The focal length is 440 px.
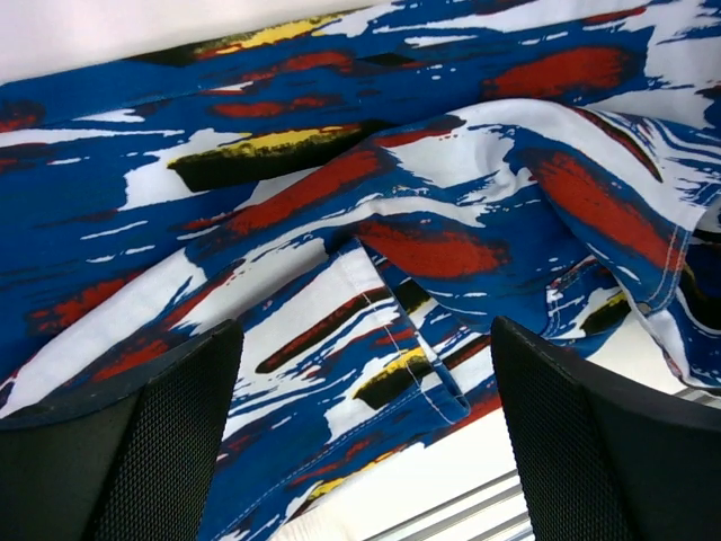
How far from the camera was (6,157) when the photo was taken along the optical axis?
0.221m

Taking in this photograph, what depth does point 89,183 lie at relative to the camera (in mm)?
231

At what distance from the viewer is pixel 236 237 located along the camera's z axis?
0.751ft

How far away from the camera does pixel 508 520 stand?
1.204ft

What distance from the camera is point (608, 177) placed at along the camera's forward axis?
0.250 m

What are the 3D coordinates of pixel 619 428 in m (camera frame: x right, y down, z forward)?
(0.042, 0.026, 0.072)

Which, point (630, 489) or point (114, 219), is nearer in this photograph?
point (630, 489)

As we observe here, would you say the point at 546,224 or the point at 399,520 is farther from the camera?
the point at 399,520

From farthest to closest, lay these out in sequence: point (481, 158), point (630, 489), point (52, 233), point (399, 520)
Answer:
point (399, 520) → point (481, 158) → point (52, 233) → point (630, 489)

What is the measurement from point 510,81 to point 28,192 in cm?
28.7

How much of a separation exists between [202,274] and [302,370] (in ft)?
0.273

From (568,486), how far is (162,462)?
0.279ft

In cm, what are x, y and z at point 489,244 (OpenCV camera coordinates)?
(7.5, -1.7, 27.1)

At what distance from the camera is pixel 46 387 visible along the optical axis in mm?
231

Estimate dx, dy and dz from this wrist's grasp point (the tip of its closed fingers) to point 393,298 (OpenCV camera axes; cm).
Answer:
(1.8, -0.3, 12.0)

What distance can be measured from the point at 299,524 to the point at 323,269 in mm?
194

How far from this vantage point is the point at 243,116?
9.74 inches

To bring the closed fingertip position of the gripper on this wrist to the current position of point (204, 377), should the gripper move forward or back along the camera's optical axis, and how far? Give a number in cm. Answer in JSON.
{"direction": "back", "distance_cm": 3.5}

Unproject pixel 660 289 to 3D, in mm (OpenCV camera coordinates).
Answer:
(162, 9, 240)

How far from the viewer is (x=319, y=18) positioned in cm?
24.7

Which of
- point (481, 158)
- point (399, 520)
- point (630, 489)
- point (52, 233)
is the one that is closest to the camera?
point (630, 489)

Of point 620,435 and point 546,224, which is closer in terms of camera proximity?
point 620,435

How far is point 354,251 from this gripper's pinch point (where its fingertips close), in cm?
10.4

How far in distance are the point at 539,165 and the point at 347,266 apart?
123mm

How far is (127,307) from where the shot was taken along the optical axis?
0.755 ft

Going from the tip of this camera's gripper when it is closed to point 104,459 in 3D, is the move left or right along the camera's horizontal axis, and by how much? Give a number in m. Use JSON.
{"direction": "left", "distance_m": 0.042}

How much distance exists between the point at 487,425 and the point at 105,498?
1.015 ft
